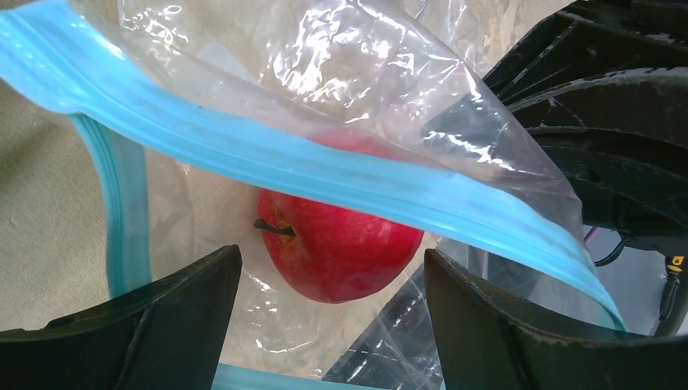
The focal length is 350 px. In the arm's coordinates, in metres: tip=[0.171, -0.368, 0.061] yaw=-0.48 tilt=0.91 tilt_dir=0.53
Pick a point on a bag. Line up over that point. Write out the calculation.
Bag: at (364, 79)
Spot straight below the gripper: (331, 254)
Error right in the picture: about 0.049 m
Error up in the picture: about 0.086 m
Picture right, in the arm's axes = (cos(yaw), sin(yaw)) = (cos(-0.48), sin(-0.48)) = (0.887, -0.462)
Picture up, in the arm's axes = (-sin(yaw), cos(yaw)) = (0.462, 0.887)
Move = error right * picture right + error up * picture up = 0.049 * (0.887, -0.462) + 0.086 * (0.462, 0.887) = (0.083, 0.054) m
Target = tip + move = (0.171, -0.368) + (0.083, 0.054) = (0.254, -0.314) m
Length of the move = sqrt(0.083^2 + 0.054^2) = 0.099 m
Lined up before the move (within 0.02 m)? 0.099 >= 0.02, so no
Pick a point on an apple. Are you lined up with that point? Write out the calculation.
Apple: at (340, 251)
Spot straight below the gripper: (331, 254)
Error right in the picture: about -0.008 m (as if seen from straight overhead; perspective puts the point's pixel right of the landing spot)
Error up in the picture: about 0.007 m
Picture right, in the arm's axes = (cos(yaw), sin(yaw)) = (cos(-0.48), sin(-0.48)) = (0.887, -0.462)
Picture up, in the arm's axes = (-sin(yaw), cos(yaw)) = (0.462, 0.887)
Move = error right * picture right + error up * picture up = -0.008 * (0.887, -0.462) + 0.007 * (0.462, 0.887) = (-0.004, 0.010) m
Target = tip + move = (0.171, -0.368) + (-0.004, 0.010) = (0.167, -0.358) m
Length of the move = sqrt((-0.004)^2 + 0.010^2) = 0.011 m
Lined up (within 0.02 m)? 0.011 < 0.02, so yes
